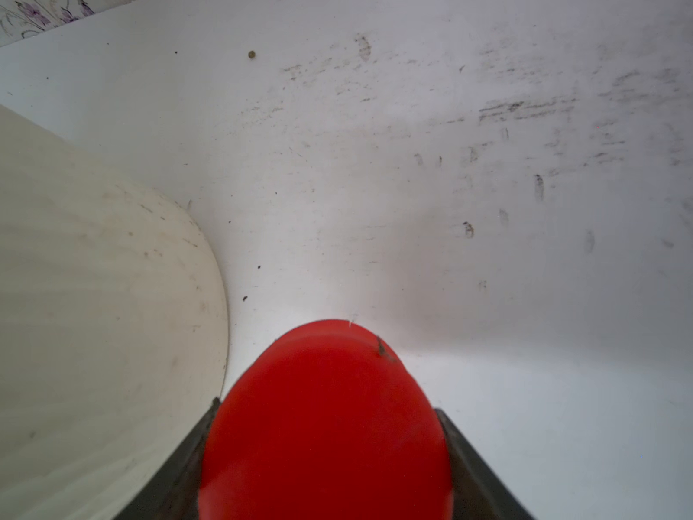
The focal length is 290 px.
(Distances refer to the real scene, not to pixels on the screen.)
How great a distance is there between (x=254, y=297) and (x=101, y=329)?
0.089 metres

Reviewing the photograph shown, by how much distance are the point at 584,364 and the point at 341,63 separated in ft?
0.678

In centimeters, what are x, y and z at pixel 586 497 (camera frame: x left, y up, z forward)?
(-10.4, -9.7, 13.5)

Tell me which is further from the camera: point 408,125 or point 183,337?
point 408,125

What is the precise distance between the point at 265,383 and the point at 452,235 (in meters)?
0.125

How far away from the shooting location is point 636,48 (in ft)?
0.514

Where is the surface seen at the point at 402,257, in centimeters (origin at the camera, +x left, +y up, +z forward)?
(-3.1, 0.1, 16.6)

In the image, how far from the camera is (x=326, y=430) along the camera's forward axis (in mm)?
72

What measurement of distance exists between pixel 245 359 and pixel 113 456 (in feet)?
0.253

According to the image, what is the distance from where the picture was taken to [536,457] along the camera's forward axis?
0.462 feet

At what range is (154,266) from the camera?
131 millimetres

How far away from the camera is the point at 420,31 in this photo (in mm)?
184

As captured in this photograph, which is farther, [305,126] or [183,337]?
[305,126]

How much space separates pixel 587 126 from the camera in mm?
156

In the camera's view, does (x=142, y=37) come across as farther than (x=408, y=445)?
Yes

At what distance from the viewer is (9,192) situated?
8.2cm

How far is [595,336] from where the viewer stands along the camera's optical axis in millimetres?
143
